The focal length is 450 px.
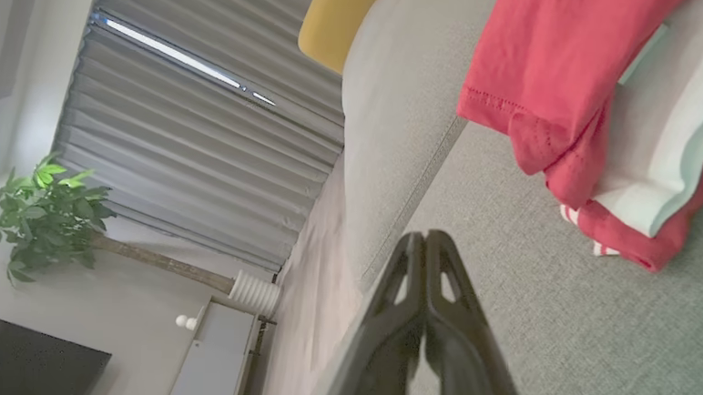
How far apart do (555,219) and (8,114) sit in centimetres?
433.7

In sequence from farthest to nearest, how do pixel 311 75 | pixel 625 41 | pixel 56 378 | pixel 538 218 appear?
pixel 311 75 > pixel 56 378 > pixel 538 218 > pixel 625 41

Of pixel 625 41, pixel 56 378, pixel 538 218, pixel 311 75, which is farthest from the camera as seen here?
pixel 311 75

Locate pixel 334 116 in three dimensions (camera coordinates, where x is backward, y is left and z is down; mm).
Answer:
(-3749, 129, -658)

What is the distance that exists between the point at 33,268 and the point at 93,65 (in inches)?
60.08

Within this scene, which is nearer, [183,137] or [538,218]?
[538,218]

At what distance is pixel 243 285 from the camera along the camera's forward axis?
3.51 meters

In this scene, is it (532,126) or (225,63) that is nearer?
(532,126)

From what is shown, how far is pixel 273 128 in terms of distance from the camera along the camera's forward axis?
3.83 metres

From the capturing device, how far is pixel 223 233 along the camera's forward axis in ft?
13.70

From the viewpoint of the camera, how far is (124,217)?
4.11 metres

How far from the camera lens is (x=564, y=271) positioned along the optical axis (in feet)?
0.62

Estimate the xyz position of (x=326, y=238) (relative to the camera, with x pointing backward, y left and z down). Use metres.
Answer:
(-2.910, 0.154, 0.259)

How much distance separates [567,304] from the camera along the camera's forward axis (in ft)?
0.58

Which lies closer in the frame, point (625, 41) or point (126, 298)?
point (625, 41)

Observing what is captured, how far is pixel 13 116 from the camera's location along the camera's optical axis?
12.141 ft

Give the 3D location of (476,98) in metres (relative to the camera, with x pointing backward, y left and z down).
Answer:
(-0.238, -0.068, -0.054)

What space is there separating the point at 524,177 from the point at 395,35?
954mm

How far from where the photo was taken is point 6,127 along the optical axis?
3.68m

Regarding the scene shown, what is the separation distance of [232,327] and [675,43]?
3.15m

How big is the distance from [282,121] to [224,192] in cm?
81.4

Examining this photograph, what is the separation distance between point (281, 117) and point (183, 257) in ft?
4.59

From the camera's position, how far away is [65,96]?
3669 mm
